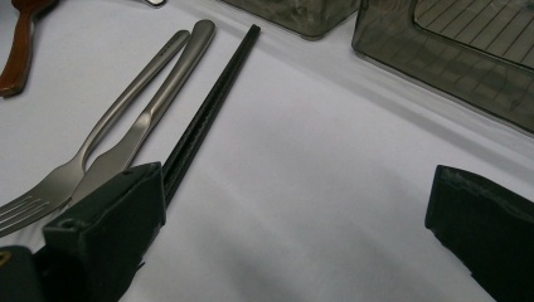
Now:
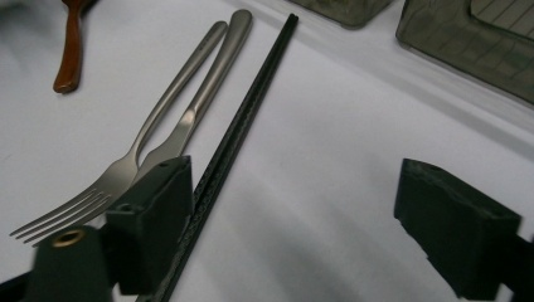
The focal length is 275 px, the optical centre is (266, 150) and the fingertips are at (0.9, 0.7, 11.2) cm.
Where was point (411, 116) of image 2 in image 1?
[367, 118]
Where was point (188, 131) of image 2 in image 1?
[142, 134]
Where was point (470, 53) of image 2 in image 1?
[419, 61]
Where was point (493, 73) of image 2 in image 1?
[439, 79]
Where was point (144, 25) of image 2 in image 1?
[103, 32]
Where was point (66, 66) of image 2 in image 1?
[10, 69]
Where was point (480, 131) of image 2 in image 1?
[431, 131]
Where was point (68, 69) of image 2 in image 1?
[12, 72]
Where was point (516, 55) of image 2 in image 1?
[460, 63]
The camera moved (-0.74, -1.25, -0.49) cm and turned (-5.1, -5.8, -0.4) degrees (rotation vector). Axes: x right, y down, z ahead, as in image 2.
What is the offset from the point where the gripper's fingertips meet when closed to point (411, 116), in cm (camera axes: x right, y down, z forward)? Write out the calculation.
Match in image 1: (367, 118)
Lens distortion: small
Corrected for the turn = (367, 118) rotated by (5.1, 5.8, 0.4) degrees = (402, 92)
Shift in y = 92 - 116 = -24 px
Pixels from centre = 92 - 150 = -58 px
Depth = (focal length × move down - pixels from centre × move ahead) / shift = (275 × (-1.25) - (-58) × (-0.49)) / (-24) = (-343.75 - 28.42) / (-24) = -372.17 / (-24) = 15.5 cm
Right of the camera = (x - centre x) × depth / focal length = (411 - 266) × 15.5 / 275 = 8.2 cm
Down from the camera = (y - centre y) × depth / focal length = (116 - 150) × 15.5 / 275 = -1.9 cm
Offset = (right, down, depth) - fingertips = (8.2, -1.9, 15.5) - (0.9, 0.7, 11.2) = (7.3, -2.6, 4.3) cm
Between the fingers? no
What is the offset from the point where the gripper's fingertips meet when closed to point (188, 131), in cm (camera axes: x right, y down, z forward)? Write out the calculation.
Match in image 1: (142, 134)
Lens distortion: small
Corrected for the turn = (142, 134) rotated by (5.1, 5.8, 0.4) degrees = (173, 110)
Shift in y = 110 - 131 = -21 px
Pixels from centre = 110 - 150 = -40 px
Depth = (focal length × move down - pixels from centre × move ahead) / shift = (275 × (-1.25) - (-40) × (-0.49)) / (-21) = (-343.75 - 19.6) / (-21) = -363.35 / (-21) = 17.3 cm
Right of the camera = (x - centre x) × depth / focal length = (188 - 266) × 17.3 / 275 = -4.9 cm
Down from the camera = (y - centre y) × depth / focal length = (131 - 150) × 17.3 / 275 = -1.2 cm
Offset = (right, down, depth) - fingertips = (-4.9, -1.2, 17.3) - (0.9, 0.7, 11.2) = (-5.8, -1.9, 6.1) cm
Between the fingers? no
